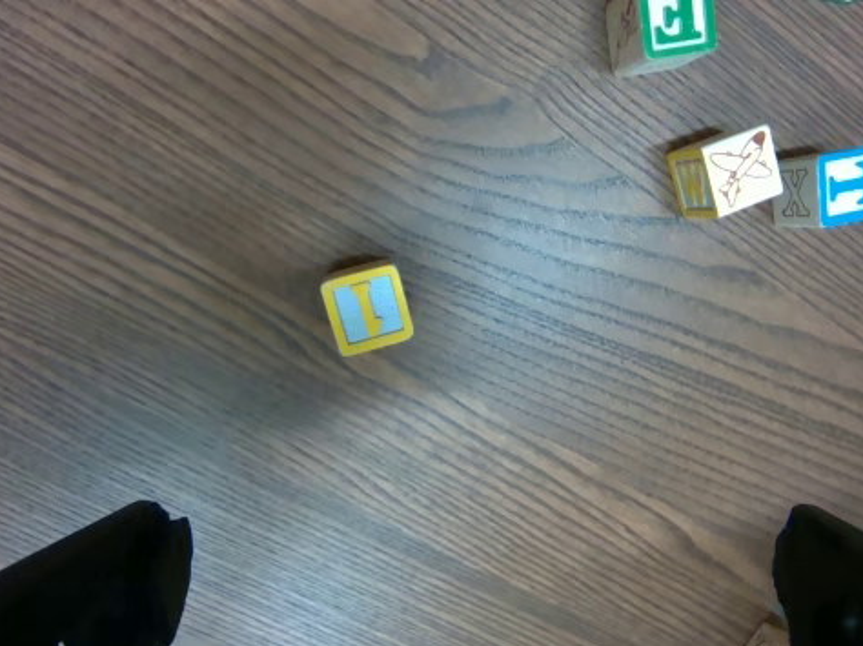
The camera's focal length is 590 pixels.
### The yellow-rimmed cube at 363,293 width, in millimetres?
29

### How long would a straight line from the yellow-rimmed cube at 363,293 to the yellow-edged cube at 723,170 be, in millimetres?
152

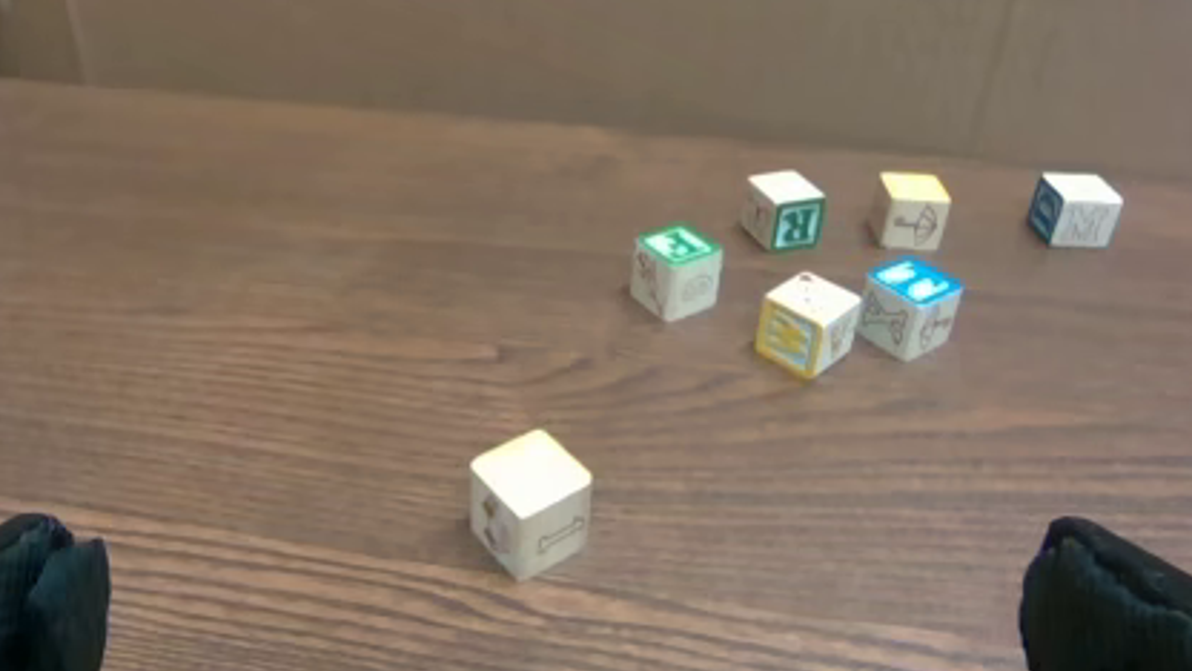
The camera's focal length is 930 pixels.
### The pale cube at 534,483 width, in millimetres?
44

